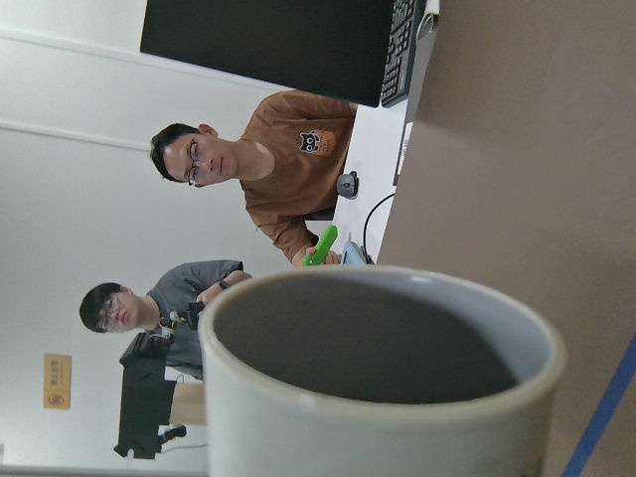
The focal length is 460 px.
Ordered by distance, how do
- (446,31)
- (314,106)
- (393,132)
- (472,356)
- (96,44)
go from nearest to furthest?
(472,356) → (446,31) → (393,132) → (314,106) → (96,44)

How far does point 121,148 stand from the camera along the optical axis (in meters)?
2.37

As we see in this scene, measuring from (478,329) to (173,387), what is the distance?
1504mm

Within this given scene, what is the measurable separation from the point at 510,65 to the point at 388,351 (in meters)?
0.35

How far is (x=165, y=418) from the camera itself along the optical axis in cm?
145.3

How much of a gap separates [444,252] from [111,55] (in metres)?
2.27

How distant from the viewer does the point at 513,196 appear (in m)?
0.37

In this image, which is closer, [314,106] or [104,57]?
[314,106]

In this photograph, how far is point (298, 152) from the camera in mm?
1465

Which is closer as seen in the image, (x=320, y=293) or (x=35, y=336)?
(x=320, y=293)

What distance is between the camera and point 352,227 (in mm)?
1165

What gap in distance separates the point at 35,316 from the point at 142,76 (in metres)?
1.48

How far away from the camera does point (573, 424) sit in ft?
0.93

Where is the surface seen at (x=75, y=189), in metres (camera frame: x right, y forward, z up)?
(-1.278, 2.404, 0.250)

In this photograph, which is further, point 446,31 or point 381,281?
point 446,31

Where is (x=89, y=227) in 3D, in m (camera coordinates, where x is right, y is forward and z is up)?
(-1.238, 2.480, 0.054)

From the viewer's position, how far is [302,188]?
149.7 centimetres

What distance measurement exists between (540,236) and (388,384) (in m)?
0.24

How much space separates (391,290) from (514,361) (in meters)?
0.04

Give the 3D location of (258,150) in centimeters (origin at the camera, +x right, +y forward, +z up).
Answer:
(-19.3, 147.1, 27.7)

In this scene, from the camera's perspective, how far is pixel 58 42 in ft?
7.10

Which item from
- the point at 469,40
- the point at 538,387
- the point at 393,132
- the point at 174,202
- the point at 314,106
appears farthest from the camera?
the point at 174,202

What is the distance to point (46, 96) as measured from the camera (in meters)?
2.23
